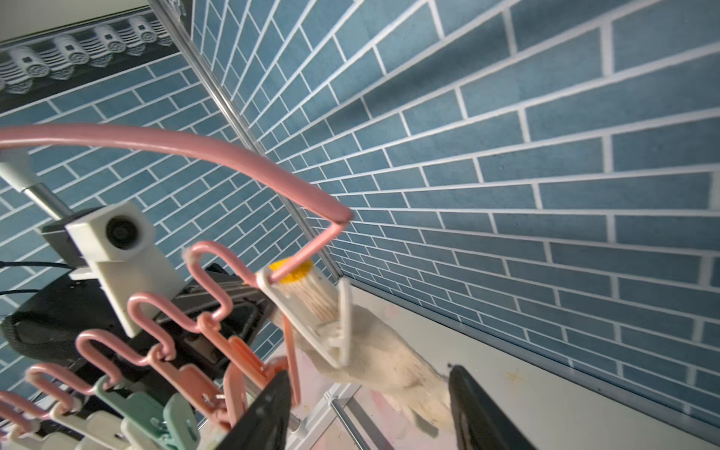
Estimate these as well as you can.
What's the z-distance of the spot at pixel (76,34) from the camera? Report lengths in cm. 58.3 centimeters
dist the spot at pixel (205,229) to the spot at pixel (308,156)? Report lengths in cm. 40.5 centimeters
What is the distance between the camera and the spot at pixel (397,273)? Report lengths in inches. 27.1 inches
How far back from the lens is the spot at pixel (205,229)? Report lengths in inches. 30.0 inches
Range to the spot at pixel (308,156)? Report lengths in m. 0.625 meters
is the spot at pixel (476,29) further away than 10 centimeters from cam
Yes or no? yes
